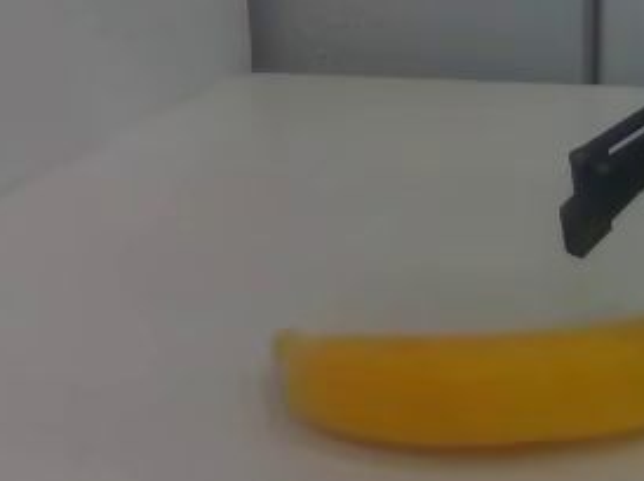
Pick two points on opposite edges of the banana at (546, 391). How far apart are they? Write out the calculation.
Actual size ≈ 3.7 cm
Endpoints: (543, 331), (549, 441)
Apparent size = √((549 − 543)² + (441 − 331)²) = 110 px
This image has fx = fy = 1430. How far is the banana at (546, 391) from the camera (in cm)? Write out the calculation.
Distance = focal length × actual size ÷ apparent size = 1430 × 3.7 ÷ 110 = 48.1 cm
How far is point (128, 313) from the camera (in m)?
0.63
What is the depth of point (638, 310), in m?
0.58
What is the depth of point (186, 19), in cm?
98.9
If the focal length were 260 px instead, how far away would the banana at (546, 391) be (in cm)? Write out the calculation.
Distance = focal length × actual size ÷ apparent size = 260 × 3.7 ÷ 110 = 8.7 cm
